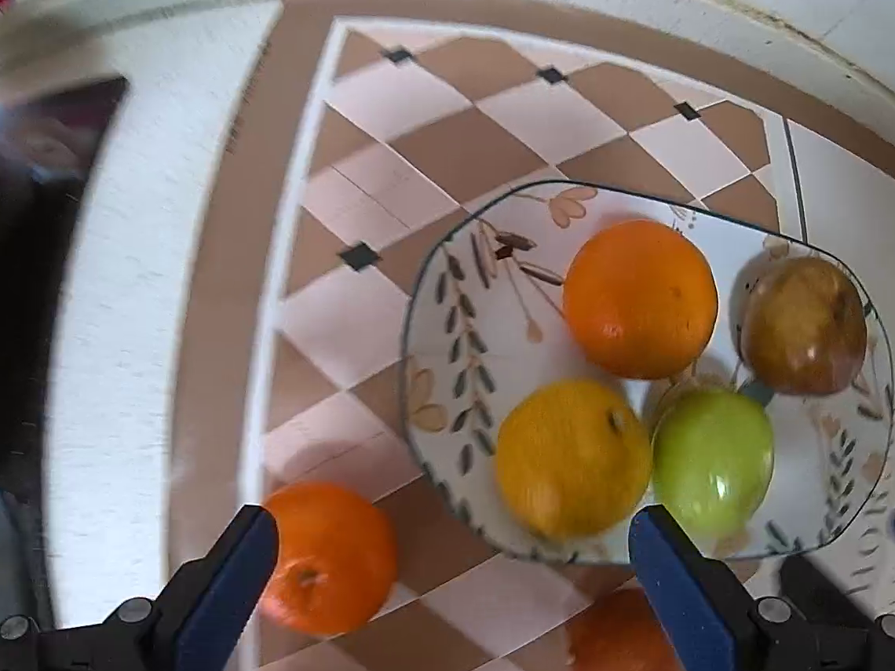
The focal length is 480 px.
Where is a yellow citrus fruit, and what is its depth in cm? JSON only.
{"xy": [571, 449], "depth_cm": 14.9}
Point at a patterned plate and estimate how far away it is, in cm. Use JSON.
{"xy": [484, 328], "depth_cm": 20.3}
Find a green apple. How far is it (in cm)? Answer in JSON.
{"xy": [715, 438], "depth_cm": 15.6}
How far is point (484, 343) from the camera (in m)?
0.20
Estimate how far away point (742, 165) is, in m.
0.23
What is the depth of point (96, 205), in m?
0.21
